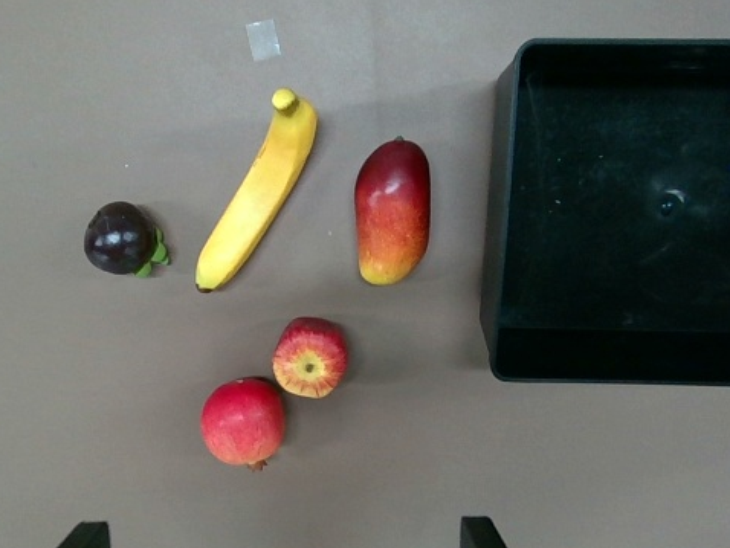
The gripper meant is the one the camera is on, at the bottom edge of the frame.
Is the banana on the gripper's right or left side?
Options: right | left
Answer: left
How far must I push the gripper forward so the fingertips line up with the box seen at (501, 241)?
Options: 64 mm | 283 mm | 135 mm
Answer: 283 mm
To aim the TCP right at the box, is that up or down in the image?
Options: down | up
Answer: up
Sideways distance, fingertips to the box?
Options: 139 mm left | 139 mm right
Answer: 139 mm right
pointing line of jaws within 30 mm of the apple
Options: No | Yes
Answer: Yes
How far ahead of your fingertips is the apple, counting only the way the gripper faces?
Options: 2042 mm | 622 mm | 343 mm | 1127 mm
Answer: 343 mm
